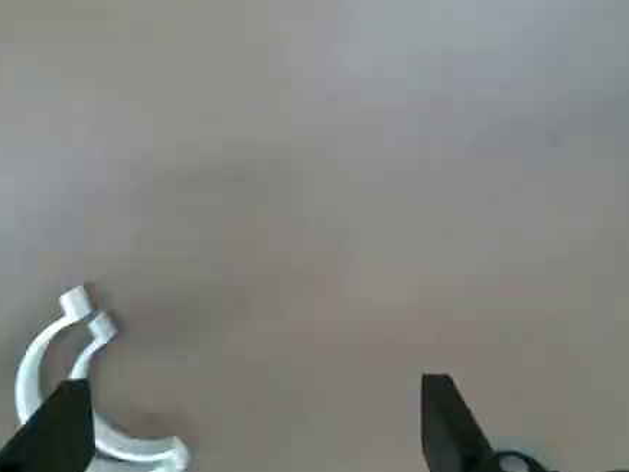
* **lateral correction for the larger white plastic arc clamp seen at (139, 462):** left
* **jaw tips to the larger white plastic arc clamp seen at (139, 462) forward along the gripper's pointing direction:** 318 mm
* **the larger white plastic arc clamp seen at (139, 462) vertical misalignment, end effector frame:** down: 234 mm
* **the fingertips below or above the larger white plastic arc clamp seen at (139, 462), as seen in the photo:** above
